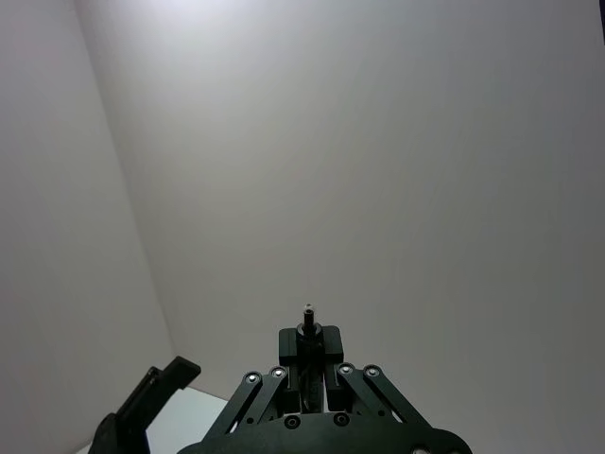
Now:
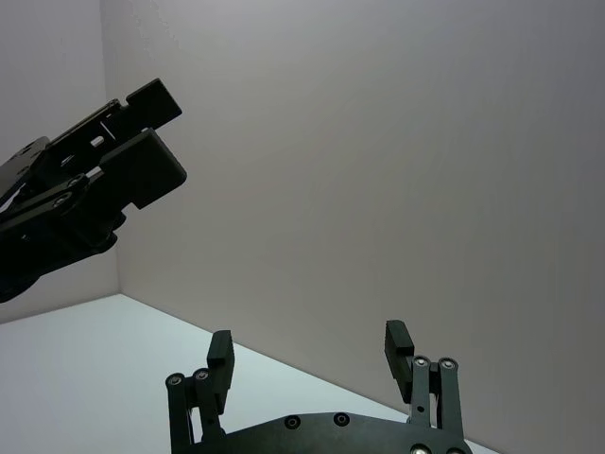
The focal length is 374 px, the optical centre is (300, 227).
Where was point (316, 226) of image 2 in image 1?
[340, 317]
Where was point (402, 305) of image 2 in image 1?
[434, 382]
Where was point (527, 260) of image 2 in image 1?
[534, 335]
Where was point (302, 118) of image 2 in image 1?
[305, 226]
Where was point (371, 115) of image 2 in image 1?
[362, 219]
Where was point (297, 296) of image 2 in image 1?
hidden
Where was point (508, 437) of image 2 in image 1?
out of view
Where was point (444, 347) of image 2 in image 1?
[483, 417]
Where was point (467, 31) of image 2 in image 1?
[425, 144]
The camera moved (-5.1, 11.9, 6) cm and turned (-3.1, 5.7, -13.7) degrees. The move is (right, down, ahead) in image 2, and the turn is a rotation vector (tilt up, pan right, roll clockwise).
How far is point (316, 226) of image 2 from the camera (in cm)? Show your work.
Match in image 1: (340, 317)
Lens distortion: small
Corrected for the turn = (340, 317) rotated by (3.1, -5.7, 13.7) degrees = (283, 298)
Shift in y = 298 - 226 = 72 px
Pixels from centre = 298 - 227 = 71 px
Depth = (focal length * move down - pixels from centre * move ahead) / shift = (374 * 11.9 - 71 * 6) / 72 = (4450.6 - 426) / 72 = 4024.6 / 72 = 55.9 cm
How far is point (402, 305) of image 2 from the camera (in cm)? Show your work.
Match in image 1: (434, 382)
Lens distortion: small
Corrected for the turn = (434, 382) rotated by (3.1, -5.7, 13.7) degrees = (355, 377)
Shift in y = 377 - 305 = 72 px
Pixels from centre = 377 - 227 = 150 px
Depth = (focal length * move down - pixels from centre * move ahead) / shift = (374 * 11.9 - 150 * 6) / 72 = (4450.6 - 900) / 72 = 3550.6 / 72 = 49.3 cm
